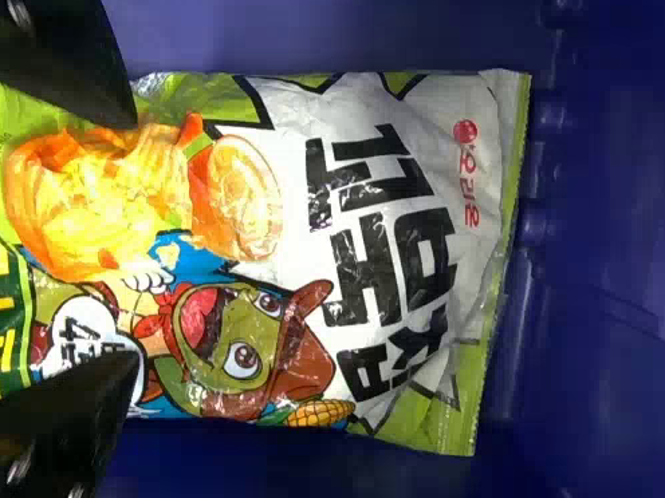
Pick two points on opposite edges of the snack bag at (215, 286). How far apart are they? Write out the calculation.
True size ≈ 13.1 cm
Edges: (208, 416), (229, 75)
Size in pixels = sqrt((229 - 208)^2 + (416 - 75)^2) = 342 px
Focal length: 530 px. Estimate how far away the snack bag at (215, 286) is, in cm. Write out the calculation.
Distance from the camera = focal length * true size / size in pixels = 530 * 13.1 / 342 = 20.3 cm
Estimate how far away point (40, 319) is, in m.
0.19
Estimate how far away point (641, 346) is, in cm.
18.1
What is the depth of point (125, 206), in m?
0.18
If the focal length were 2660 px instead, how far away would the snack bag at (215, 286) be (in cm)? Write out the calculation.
Distance from the camera = focal length * true size / size in pixels = 2660 * 13.1 / 342 = 101.9 cm
